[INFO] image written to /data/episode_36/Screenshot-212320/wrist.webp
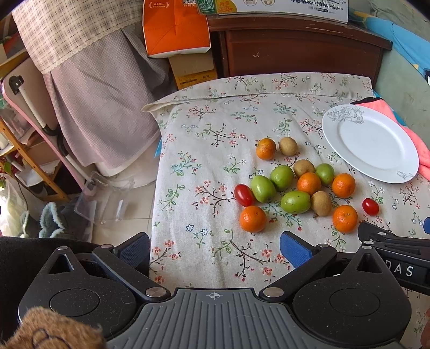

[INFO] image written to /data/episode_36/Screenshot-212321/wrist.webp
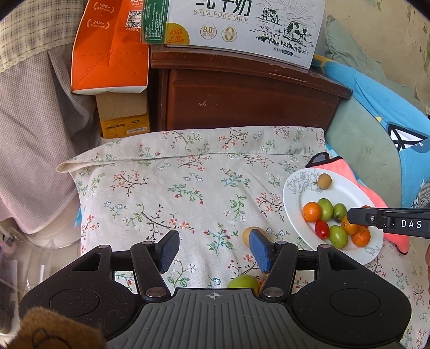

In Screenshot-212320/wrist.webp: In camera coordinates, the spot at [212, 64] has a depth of 49.7 cm.
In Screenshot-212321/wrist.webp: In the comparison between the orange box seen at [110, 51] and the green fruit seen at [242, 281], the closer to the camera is the green fruit.
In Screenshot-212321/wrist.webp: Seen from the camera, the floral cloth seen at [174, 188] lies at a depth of 28.5 cm.
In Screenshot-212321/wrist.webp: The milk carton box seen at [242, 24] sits 28.6 cm from the camera.
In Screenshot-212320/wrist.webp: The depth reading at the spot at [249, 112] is 35.4 cm.
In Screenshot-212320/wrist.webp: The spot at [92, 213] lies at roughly 64.1 cm from the camera.
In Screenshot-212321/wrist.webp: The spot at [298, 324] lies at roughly 4.3 cm from the camera.
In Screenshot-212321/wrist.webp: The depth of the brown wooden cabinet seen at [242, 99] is 35.7 cm.
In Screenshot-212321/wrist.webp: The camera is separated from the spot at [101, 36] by 27.6 cm.
